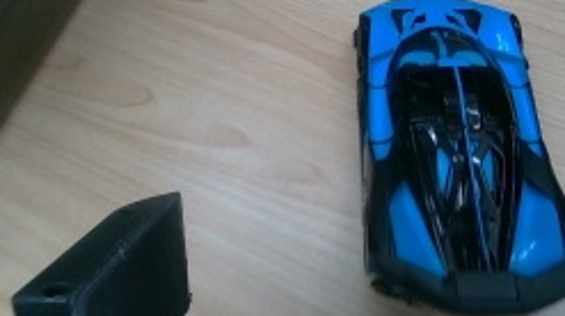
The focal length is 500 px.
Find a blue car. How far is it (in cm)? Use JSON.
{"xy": [474, 237], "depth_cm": 15.1}
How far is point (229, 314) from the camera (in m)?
0.169
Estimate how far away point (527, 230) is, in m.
0.151
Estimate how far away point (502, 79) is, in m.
0.185
